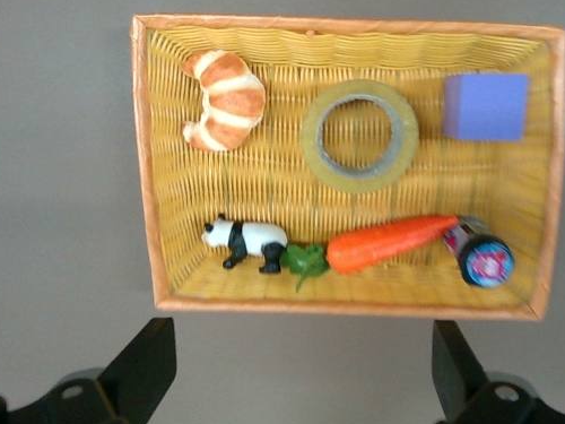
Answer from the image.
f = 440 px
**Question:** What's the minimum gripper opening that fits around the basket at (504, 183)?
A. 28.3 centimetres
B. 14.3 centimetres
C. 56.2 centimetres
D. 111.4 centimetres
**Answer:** A

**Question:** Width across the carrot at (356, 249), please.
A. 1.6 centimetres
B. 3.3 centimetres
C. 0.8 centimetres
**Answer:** B

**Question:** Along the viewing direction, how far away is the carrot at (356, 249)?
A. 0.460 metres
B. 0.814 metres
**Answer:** A

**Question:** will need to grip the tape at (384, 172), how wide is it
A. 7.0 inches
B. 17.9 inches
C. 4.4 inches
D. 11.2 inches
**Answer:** C

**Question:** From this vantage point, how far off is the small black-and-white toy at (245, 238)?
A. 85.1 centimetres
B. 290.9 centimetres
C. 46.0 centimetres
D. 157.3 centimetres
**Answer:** C

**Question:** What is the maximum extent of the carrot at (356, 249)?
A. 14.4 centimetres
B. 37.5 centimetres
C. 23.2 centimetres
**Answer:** A

